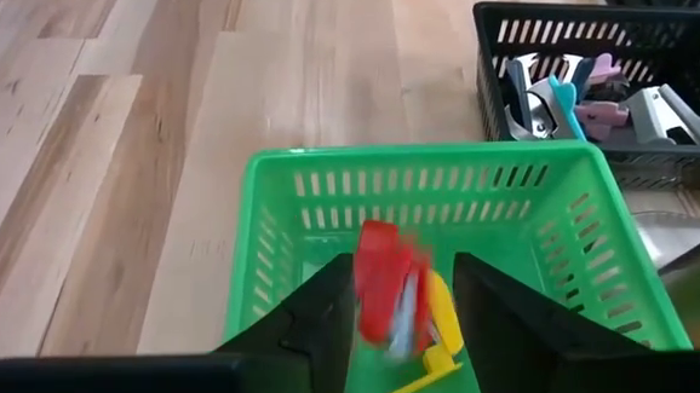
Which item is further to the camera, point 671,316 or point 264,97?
point 264,97

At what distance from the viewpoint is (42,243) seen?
21.0 cm

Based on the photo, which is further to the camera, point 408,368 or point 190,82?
point 190,82

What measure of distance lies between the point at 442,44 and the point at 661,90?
0.480 feet

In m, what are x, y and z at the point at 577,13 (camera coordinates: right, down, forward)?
(0.138, -0.112, 0.231)

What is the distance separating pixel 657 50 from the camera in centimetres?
24.3

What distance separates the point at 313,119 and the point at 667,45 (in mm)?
234

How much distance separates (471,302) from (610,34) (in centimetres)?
24.1

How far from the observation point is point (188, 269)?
20.1 centimetres

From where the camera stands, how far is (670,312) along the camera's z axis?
0.407 ft

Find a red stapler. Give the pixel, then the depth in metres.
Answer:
(383, 290), 0.158 metres

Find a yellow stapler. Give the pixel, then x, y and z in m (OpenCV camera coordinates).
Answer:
[440, 322], at (0.038, 0.053, 0.162)

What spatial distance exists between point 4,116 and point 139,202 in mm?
121

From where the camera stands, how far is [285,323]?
0.067 meters

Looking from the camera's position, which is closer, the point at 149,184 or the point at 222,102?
the point at 149,184

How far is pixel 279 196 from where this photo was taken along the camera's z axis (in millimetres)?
177

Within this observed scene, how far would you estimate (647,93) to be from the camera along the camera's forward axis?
21.2cm

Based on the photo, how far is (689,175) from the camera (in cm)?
19.5

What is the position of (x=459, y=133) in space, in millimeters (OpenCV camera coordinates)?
(70, -40, 247)

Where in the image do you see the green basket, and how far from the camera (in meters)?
(281, 226), 0.181 meters
